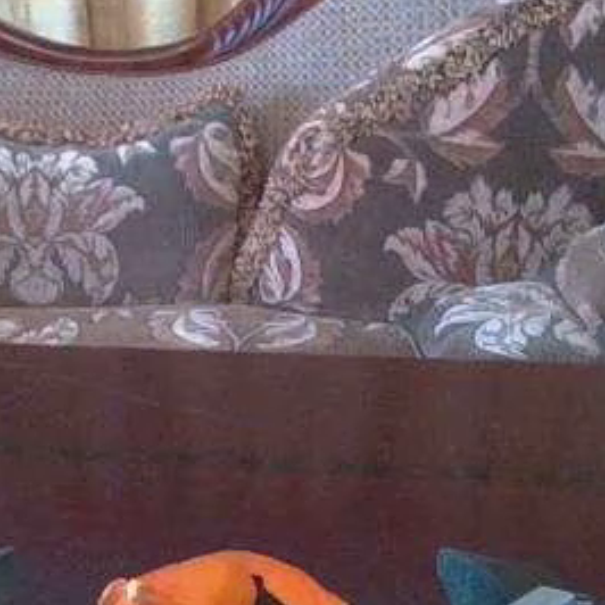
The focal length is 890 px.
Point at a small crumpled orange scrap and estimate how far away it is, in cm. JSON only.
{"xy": [217, 597], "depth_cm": 21.7}
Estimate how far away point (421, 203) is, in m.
1.173
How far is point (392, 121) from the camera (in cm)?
118.0
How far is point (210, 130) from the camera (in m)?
1.308
